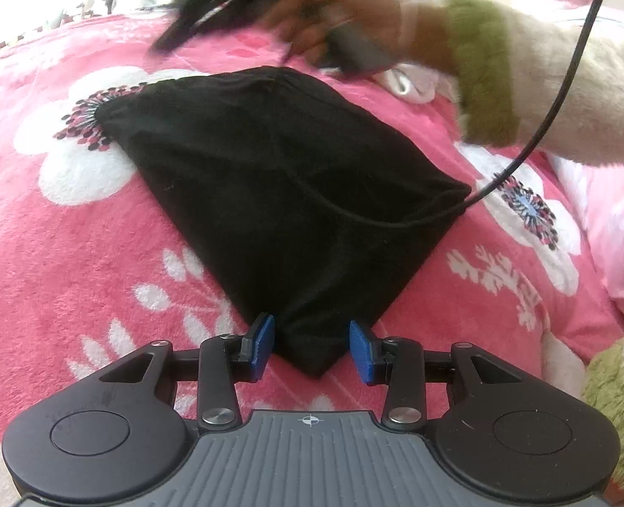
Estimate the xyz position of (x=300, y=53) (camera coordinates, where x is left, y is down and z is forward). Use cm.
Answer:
(1.0, -16.4, 22.0)

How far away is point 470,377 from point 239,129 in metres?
0.231

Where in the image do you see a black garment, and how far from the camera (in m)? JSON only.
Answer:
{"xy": [285, 193], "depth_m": 0.208}

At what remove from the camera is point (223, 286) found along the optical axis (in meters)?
0.167

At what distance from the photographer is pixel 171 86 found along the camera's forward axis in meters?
0.256

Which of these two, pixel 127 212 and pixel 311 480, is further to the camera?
pixel 127 212

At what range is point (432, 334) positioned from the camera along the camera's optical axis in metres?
0.189

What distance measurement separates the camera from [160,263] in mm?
164

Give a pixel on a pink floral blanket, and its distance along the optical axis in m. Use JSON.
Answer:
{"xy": [79, 248], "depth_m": 0.153}

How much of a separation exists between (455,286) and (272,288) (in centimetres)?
13.9

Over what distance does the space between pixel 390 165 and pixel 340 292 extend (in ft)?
0.428

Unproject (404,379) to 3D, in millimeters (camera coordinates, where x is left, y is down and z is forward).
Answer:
(-25, 34, 78)

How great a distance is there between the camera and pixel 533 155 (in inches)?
18.10

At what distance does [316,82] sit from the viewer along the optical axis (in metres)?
0.308

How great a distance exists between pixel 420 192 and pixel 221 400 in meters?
0.233

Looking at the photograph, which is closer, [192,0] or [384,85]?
[192,0]

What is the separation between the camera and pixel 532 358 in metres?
0.200

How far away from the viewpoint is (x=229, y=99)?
25.8 cm

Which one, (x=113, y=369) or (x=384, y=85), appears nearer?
(x=113, y=369)
